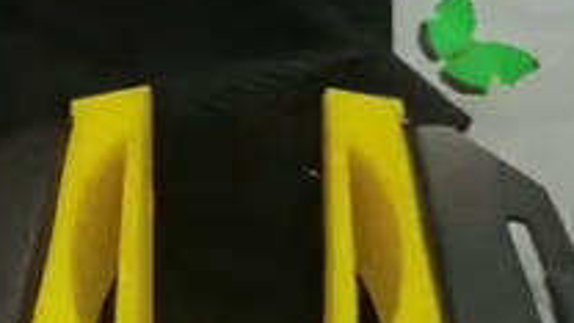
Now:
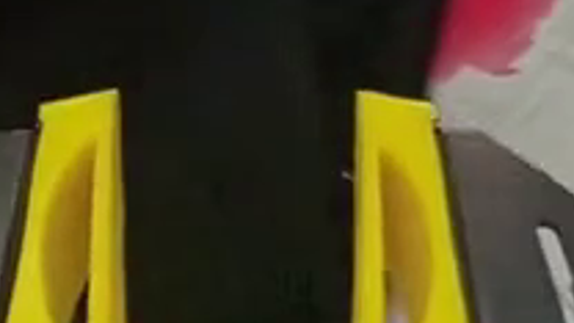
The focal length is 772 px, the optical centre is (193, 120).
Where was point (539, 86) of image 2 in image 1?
out of view
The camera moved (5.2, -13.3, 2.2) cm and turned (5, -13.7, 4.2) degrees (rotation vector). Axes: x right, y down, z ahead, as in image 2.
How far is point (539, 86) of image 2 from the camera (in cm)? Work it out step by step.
In image 1: out of view, so can't triangulate
Depth by eye ≈ 23.7 cm
